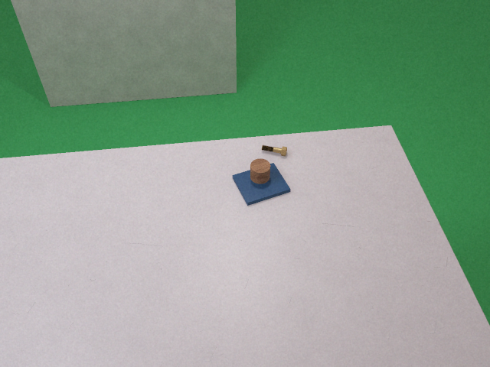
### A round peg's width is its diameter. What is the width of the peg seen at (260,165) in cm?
4.1 centimeters

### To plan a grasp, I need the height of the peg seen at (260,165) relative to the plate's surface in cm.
3.3 centimeters

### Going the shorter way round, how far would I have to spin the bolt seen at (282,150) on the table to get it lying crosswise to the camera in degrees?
14 degrees

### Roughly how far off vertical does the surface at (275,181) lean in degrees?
90 degrees

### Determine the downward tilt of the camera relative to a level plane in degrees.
48 degrees

